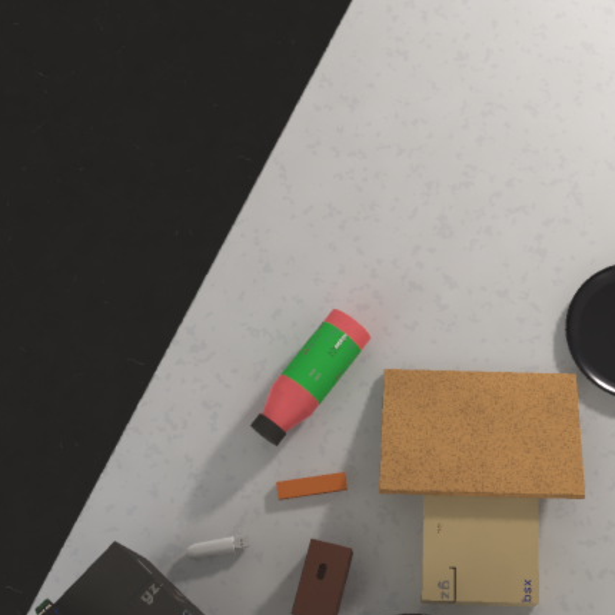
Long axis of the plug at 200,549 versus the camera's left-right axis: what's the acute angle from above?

9°

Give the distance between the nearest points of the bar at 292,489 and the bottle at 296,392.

3.1 centimetres

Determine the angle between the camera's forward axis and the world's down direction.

19°

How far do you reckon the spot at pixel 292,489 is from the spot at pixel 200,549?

9.4 centimetres

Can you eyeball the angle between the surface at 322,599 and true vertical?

90°

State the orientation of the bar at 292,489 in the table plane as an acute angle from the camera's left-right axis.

7°

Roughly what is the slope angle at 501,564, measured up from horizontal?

0°

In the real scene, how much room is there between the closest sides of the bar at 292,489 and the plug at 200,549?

4.2 centimetres

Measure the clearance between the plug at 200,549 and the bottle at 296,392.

8.3 centimetres

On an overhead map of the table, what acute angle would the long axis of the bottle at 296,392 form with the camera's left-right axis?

52°

